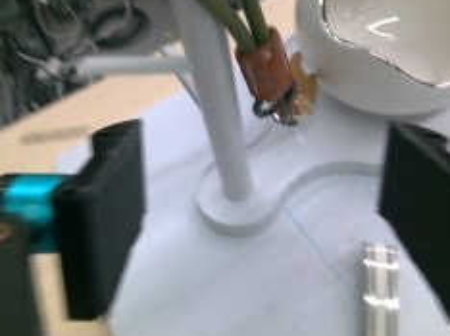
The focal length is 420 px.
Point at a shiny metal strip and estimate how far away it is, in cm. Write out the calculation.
Location: (381, 283)
Opposite edges: (364, 301), (399, 301)
Size in pixels = 399 − 364 = 35 px
Real size ≈ 1.8 cm
Distance = focal length × real size ÷ size in pixels = 420 × 1.8 ÷ 35 = 21.6 cm
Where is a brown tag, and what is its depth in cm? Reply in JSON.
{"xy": [268, 72], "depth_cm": 17.9}
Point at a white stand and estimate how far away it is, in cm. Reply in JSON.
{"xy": [225, 106], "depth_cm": 20.6}
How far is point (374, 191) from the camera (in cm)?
28.2
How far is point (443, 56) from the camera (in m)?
0.307
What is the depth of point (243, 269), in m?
0.263
